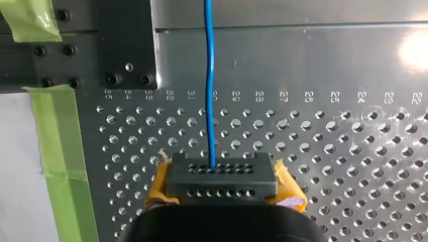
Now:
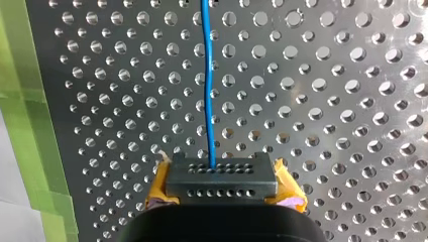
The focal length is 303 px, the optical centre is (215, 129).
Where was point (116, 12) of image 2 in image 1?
[150, 117]
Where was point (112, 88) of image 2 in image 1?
[143, 169]
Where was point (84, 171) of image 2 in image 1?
[115, 234]
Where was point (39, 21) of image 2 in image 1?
[87, 121]
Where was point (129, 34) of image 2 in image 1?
[159, 132]
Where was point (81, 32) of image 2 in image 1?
[121, 129]
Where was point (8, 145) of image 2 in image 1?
[50, 214]
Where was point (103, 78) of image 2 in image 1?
[137, 162]
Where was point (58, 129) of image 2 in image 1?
[95, 201]
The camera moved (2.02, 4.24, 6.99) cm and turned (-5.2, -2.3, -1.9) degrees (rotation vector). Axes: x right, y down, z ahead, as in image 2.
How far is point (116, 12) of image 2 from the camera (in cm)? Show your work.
Same point in image 1: (150, 117)
Lens distortion: small
With the camera's turn undone = (150, 117) rotated by (5.2, 2.3, 1.9) degrees = (163, 88)
Shift in y = 88 − 12 = 76 px
Pixels from centre = 88 − 129 = -41 px
Depth = (focal length × move down − pixels from centre × move ahead) / shift = (303 × 4.24 − (-41) × 6.99) / 76 = (1284.72 − (-286.59)) / 76 = 1571.31 / 76 = 20.7 cm
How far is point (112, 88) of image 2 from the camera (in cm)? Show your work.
Same point in image 1: (143, 169)
Lens distortion: small
With the camera's turn undone = (143, 169) rotated by (5.2, 2.3, 1.9) degrees = (155, 139)
Shift in y = 139 − 88 = 51 px
Pixels from centre = 139 − 129 = 10 px
Depth = (focal length × move down − pixels from centre × move ahead) / shift = (303 × 4.24 − 10 × 6.99) / 51 = (1284.72 − 69.9) / 51 = 1214.82 / 51 = 23.8 cm
